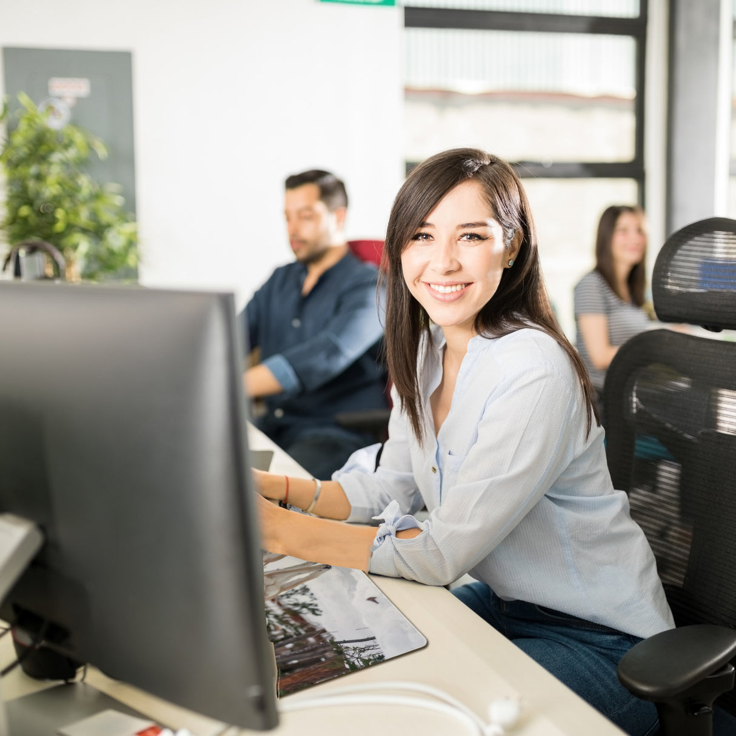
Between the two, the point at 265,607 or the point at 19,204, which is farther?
the point at 19,204

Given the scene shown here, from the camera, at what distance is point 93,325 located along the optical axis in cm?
55

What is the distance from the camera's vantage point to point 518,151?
4262 millimetres

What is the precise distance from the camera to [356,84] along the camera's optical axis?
12.9 ft

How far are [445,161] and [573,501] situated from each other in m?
0.52

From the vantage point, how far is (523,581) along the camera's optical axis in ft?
3.48

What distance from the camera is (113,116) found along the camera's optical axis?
369 centimetres

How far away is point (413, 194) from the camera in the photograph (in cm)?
114

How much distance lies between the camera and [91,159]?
3672 millimetres

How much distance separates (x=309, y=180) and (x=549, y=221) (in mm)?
2127

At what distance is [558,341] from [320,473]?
111 centimetres

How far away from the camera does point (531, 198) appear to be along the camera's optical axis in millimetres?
4316

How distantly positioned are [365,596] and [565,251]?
3.77m

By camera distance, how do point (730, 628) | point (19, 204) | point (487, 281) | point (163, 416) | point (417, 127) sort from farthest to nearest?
point (417, 127) > point (19, 204) > point (487, 281) > point (730, 628) > point (163, 416)

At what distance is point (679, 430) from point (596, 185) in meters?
3.48

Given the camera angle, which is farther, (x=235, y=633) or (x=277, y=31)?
(x=277, y=31)

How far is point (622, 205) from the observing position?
125 inches

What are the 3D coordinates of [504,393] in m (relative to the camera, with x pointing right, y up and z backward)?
(0.18, -0.03, -1.01)

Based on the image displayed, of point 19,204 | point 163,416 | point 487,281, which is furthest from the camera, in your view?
point 19,204

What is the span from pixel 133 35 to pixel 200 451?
3662 millimetres

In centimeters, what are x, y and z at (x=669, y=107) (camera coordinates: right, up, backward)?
(168, 146, -431)

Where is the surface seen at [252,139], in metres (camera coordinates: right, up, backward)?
(-0.57, 1.14, -3.84)

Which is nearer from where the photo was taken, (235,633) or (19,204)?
(235,633)
